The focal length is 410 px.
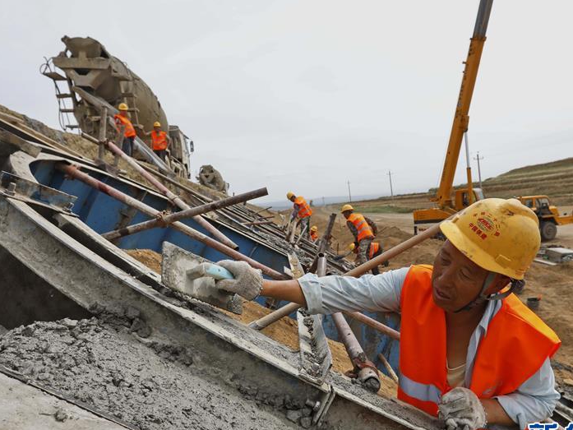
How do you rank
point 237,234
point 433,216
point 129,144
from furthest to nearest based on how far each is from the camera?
1. point 433,216
2. point 129,144
3. point 237,234

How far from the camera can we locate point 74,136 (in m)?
9.74

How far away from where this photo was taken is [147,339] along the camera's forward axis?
1.70 meters

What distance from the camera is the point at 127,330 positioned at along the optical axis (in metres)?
1.70

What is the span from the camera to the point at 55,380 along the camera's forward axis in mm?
1336

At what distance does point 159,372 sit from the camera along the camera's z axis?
1.59m

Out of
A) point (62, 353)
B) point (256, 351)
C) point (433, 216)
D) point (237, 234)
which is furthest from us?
point (433, 216)

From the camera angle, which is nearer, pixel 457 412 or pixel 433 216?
pixel 457 412

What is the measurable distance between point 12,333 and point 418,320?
5.67 feet

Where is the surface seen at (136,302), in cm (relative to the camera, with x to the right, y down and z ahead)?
(-65, 38, 175)

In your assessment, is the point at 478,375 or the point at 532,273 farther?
the point at 532,273

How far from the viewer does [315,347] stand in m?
2.22

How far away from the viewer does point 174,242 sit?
425 centimetres

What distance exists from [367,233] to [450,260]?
6.71 meters

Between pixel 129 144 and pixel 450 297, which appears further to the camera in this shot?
pixel 129 144

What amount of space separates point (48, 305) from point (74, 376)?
50cm

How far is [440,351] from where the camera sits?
1.95 meters

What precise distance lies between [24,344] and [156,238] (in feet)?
8.99

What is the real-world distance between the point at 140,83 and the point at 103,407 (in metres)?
14.4

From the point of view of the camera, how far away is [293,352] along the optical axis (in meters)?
2.20

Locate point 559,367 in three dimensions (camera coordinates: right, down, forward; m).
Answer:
(4.67, 2.61, 6.92)

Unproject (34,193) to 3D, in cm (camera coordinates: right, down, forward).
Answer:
(-134, -11, 220)

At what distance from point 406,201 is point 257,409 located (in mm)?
54044
